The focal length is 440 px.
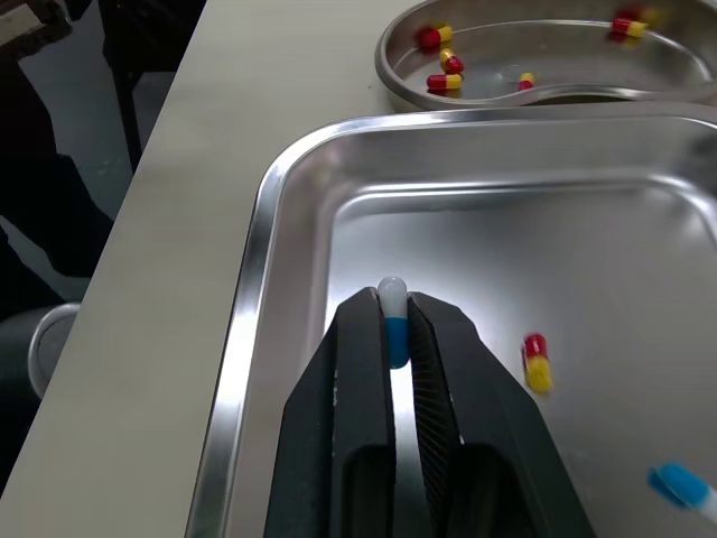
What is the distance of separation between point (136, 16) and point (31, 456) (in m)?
0.98

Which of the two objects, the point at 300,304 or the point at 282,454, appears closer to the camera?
the point at 282,454

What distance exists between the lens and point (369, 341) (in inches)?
2.94

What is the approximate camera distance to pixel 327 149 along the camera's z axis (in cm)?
19.6

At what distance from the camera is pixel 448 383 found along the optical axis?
0.216ft

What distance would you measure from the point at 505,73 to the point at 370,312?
0.752 feet

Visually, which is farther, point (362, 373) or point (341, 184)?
point (341, 184)

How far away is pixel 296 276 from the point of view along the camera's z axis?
17.4cm

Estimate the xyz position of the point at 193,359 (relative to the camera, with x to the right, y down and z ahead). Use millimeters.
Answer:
(-65, 35, 171)

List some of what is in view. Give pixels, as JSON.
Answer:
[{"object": "blue-white capsule", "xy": [392, 335]}]

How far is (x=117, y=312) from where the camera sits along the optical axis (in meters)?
0.19

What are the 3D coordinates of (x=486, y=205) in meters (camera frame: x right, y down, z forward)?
(0.059, -0.029, 0.201)

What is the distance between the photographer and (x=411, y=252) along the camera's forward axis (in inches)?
7.53

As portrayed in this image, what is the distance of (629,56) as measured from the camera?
0.25m

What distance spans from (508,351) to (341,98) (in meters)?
0.17

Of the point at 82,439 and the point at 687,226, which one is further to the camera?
the point at 687,226

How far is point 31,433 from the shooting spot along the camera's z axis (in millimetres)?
160
